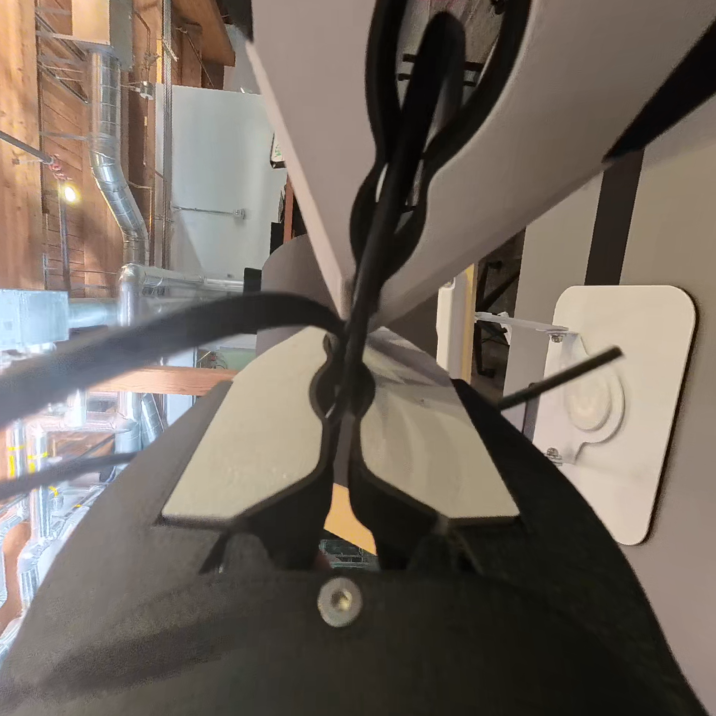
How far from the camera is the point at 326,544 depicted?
16.271 feet

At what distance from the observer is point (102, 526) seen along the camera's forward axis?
6.0 centimetres

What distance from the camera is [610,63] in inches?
1.83

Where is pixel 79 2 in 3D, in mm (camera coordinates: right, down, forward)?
(-1949, -2477, 2379)

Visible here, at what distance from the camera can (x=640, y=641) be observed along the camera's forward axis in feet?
0.17

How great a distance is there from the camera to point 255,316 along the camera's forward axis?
6.8 centimetres

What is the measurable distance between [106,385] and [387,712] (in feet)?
10.50

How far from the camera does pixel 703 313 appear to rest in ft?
0.93

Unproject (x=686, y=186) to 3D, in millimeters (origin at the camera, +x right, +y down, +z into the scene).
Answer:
(259, -137, 299)

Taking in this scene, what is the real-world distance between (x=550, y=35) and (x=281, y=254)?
49.2 cm

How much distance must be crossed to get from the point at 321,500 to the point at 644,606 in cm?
5.1

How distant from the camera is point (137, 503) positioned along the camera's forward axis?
6.4 centimetres

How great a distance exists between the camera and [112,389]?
259.8 cm

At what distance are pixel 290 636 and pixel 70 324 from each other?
9.776ft

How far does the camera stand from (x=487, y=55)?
2.52m

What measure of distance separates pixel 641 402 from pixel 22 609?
3.69 meters

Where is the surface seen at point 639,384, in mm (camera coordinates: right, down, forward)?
(241, 22, 328)
